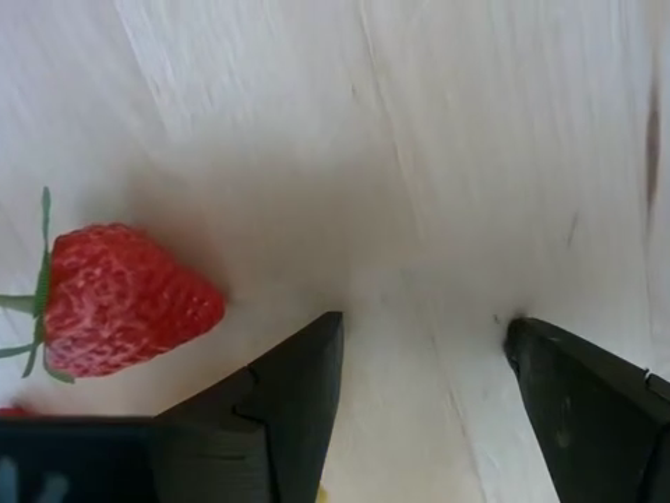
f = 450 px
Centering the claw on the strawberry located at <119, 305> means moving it two inches to the left and one inch up.
